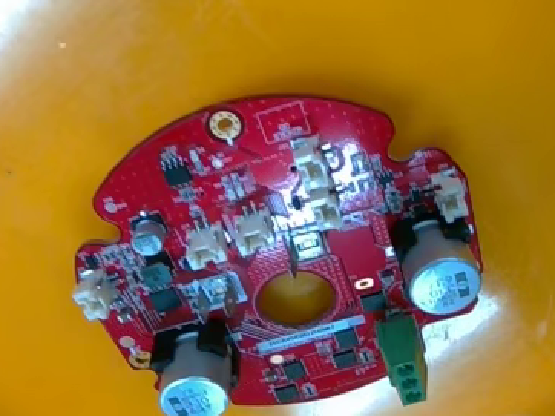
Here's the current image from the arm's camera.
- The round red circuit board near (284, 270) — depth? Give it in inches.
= 5.5
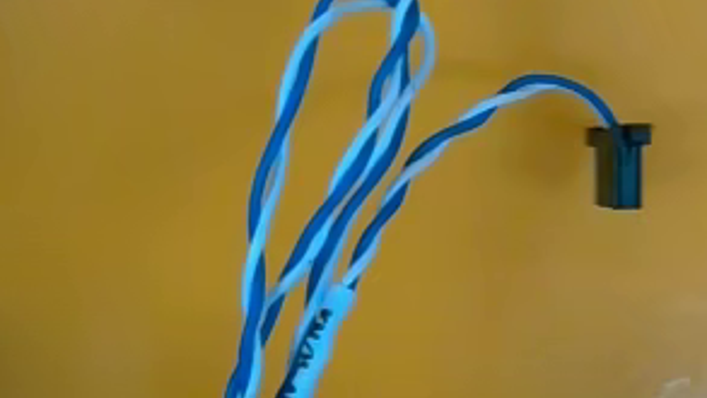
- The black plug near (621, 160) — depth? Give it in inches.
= 4.9
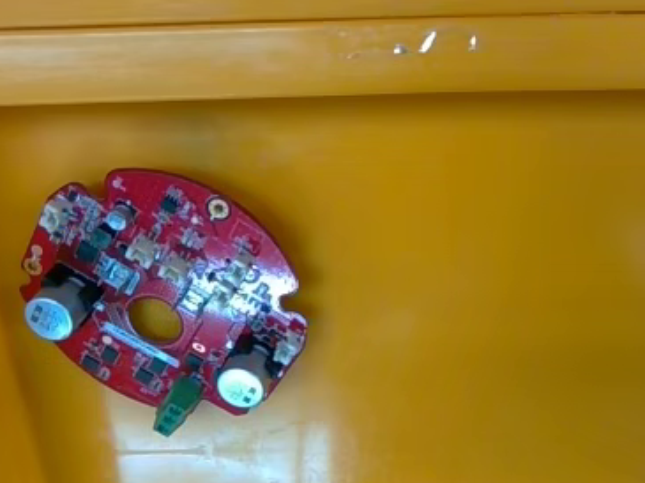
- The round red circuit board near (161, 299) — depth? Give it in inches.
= 8.8
